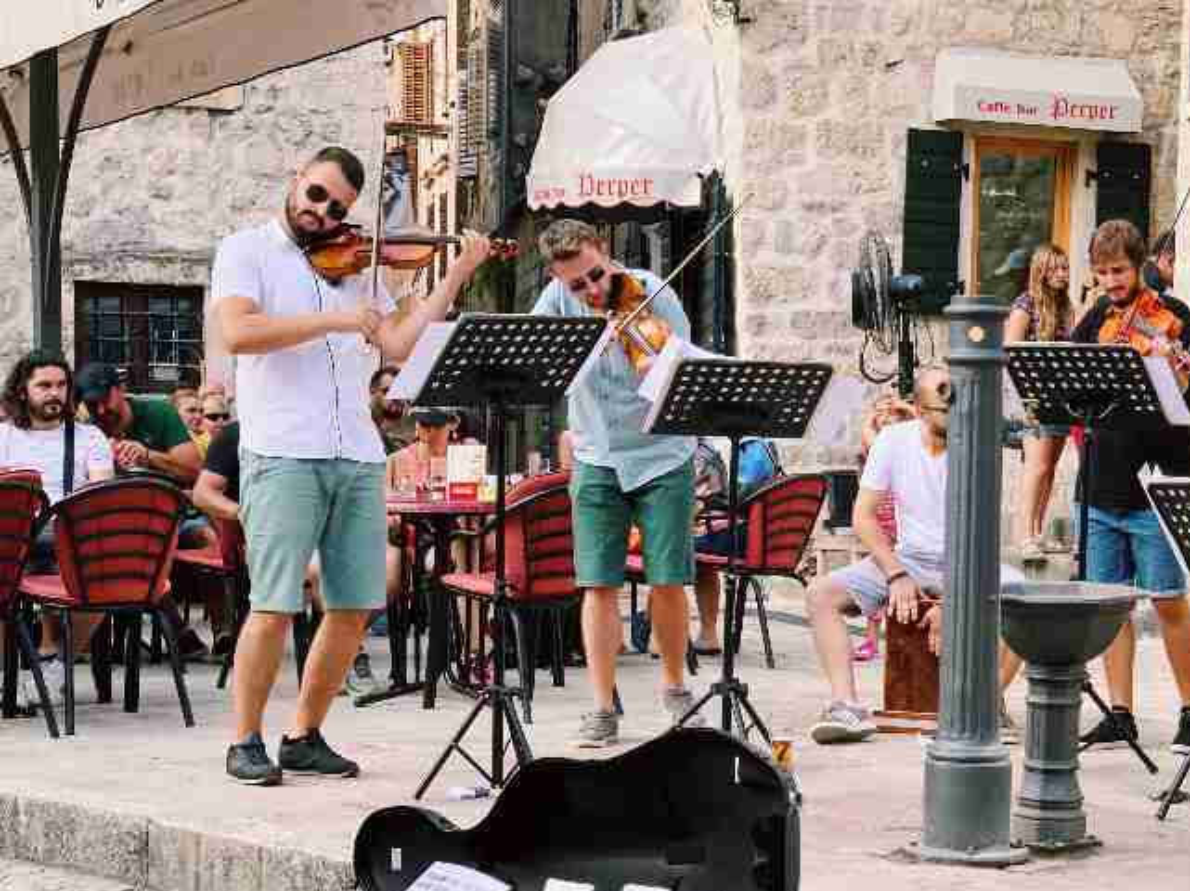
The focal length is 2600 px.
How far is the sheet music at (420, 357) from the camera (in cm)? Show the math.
Edges: (442, 321), (399, 399)
Physical size ≈ 23.6 cm
Apparent size = sqrt((442 - 399)^2 + (399 - 321)^2) = 89 px
Distance = focal length * physical size / apparent size = 2600 * 23.6 / 89 = 689.4 cm
